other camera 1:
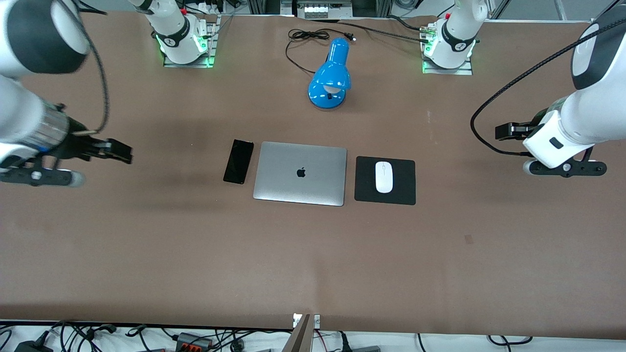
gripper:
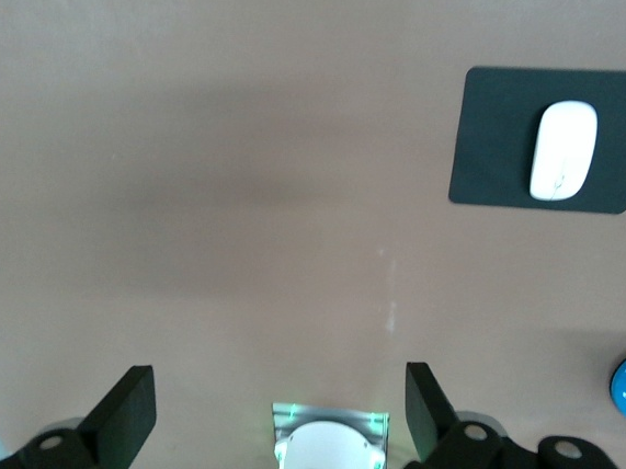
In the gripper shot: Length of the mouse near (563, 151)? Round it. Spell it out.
Four inches

